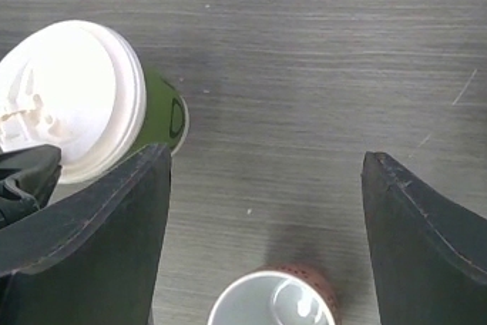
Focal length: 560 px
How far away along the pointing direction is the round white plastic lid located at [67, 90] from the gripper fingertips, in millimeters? I'd say 109 millimeters.
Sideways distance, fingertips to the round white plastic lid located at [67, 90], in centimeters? Around 10.7 centimeters to the left.
